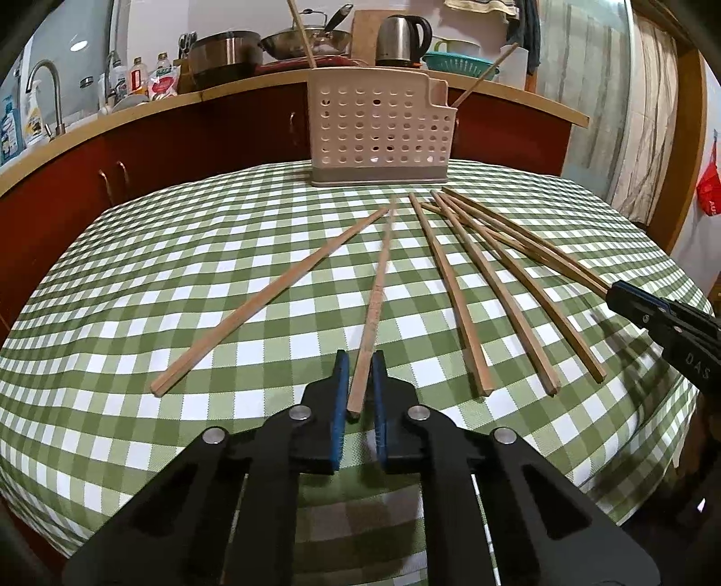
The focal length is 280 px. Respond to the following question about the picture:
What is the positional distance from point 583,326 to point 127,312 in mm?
324

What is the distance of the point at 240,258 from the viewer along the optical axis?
199mm

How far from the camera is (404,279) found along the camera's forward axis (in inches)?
7.16

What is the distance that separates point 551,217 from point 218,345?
1.238ft

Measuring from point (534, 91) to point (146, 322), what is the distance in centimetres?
142.1

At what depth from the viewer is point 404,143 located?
296 mm

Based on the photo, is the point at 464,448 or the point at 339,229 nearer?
the point at 464,448

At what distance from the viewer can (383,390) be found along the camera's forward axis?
93 mm

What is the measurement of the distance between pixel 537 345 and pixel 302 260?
0.543ft

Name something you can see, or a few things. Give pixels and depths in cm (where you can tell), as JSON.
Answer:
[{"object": "perforated beige utensil holder", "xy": [378, 131], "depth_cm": 28.0}, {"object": "kettle", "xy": [400, 38]}]

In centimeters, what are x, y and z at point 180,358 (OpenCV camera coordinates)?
(-9.6, 3.6, 12.2)

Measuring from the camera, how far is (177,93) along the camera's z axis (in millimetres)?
702

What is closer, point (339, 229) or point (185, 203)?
point (339, 229)

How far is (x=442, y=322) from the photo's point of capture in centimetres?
15.2

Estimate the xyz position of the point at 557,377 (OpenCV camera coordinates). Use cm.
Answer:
(10.3, 4.6, 11.4)

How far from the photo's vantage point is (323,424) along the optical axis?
75 mm

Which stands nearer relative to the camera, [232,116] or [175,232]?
[175,232]

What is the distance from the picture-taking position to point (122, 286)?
0.560ft
